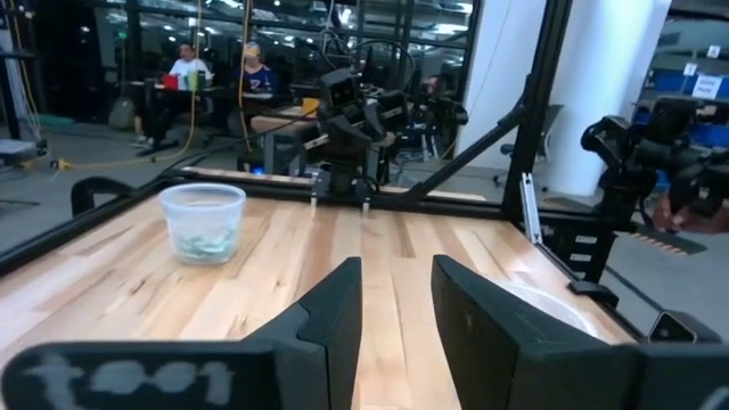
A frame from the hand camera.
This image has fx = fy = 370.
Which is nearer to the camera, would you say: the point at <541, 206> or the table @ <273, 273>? table @ <273, 273>
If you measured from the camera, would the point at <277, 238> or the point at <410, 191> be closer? point at <277, 238>
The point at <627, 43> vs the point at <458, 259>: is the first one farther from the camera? yes
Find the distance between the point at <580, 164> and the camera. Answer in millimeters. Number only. 3728
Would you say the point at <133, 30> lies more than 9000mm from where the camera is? no
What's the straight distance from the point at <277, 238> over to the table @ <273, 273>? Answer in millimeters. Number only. 112
